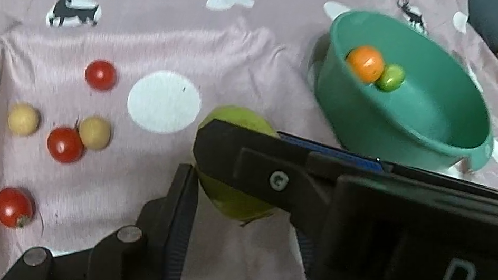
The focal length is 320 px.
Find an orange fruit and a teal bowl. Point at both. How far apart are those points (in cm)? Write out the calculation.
Orange fruit: at (365, 60), depth ≈ 35.5 cm
Teal bowl: at (432, 122), depth ≈ 35.7 cm
Difference across the image ≈ 12.0 cm
Depth difference = 35.7 - 35.5 = 0.2 cm
Distance = √(difference across the image² + depth difference²) = √(12.0² + 0.2²) = 12.0 cm
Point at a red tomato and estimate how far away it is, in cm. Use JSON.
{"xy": [13, 208], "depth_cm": 15.9}
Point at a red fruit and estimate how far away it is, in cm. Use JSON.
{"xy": [102, 75], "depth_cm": 26.2}
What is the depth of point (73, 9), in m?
0.34
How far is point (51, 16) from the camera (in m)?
0.32
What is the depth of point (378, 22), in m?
0.36
